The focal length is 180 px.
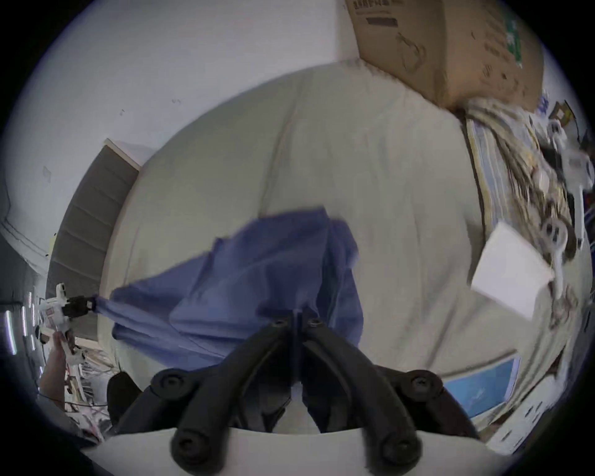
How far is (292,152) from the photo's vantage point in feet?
0.985

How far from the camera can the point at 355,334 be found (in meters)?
0.165

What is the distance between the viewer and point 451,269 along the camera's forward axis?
0.153 meters

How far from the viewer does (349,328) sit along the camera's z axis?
6.64 inches

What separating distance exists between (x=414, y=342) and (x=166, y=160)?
94.6 centimetres

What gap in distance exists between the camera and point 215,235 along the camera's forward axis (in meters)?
0.283

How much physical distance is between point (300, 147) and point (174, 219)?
0.331 metres

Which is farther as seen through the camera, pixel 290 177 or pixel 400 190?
pixel 290 177

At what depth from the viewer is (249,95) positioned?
0.558 meters

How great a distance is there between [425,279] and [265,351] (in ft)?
0.606

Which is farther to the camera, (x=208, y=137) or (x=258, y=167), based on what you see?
(x=208, y=137)

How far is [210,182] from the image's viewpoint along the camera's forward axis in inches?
13.87

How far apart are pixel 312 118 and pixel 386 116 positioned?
15.9 cm

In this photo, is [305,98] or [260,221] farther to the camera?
[305,98]

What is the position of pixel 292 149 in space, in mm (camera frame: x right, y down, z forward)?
(-10, -166, 303)

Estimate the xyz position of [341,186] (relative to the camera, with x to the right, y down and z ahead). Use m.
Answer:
(0.063, -0.074, 0.239)

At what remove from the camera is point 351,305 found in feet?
0.587

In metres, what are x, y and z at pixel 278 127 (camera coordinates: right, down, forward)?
(-0.043, -0.257, 0.354)

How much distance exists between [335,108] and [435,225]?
1.068 feet

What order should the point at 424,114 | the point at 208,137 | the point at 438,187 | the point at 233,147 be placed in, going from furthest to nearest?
the point at 208,137
the point at 233,147
the point at 424,114
the point at 438,187

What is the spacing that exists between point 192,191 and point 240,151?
14.9 cm

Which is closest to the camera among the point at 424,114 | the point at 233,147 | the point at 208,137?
the point at 424,114

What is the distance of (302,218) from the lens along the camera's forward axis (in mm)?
231
